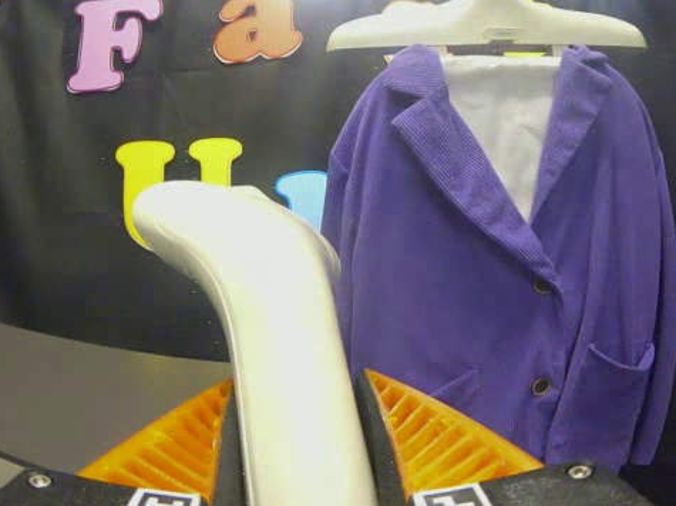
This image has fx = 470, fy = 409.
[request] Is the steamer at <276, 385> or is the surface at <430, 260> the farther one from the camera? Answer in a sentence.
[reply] That would be the surface at <430, 260>.
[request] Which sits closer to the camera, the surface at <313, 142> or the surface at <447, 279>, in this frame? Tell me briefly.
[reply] Going with the surface at <447, 279>.
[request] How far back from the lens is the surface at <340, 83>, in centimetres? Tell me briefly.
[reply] 98.8 centimeters from the camera.
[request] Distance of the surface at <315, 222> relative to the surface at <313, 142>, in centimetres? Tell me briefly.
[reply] Best guess: 20.3 centimeters.
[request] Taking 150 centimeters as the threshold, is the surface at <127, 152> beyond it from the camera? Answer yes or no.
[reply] No
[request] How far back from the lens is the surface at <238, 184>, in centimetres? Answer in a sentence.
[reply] I'd say 100.9 centimeters.
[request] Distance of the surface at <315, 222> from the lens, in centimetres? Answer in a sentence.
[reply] It's about 100.5 centimeters away.
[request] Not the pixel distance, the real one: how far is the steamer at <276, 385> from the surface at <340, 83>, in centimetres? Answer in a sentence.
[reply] It comes to 99.4 centimeters.
